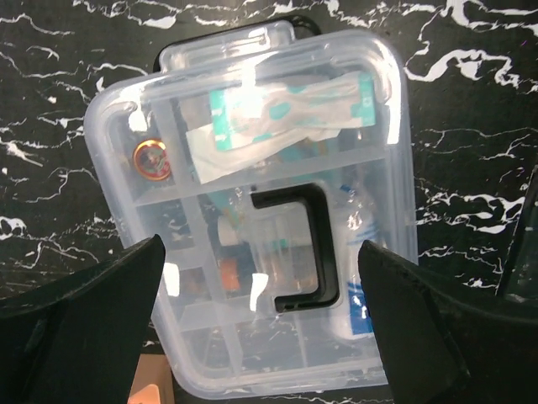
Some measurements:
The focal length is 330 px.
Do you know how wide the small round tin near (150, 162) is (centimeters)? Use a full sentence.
Edge to edge, the small round tin near (150, 162) spans 1.9 cm.
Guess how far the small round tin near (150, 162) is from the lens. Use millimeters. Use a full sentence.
Measured from the camera, the small round tin near (150, 162) is 192 mm away.
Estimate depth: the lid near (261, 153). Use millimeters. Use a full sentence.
The range from the camera to the lid near (261, 153) is 184 mm.
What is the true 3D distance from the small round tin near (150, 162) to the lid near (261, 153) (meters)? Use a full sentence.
The segment joining the small round tin near (150, 162) and the lid near (261, 153) has a length of 0.065 m.
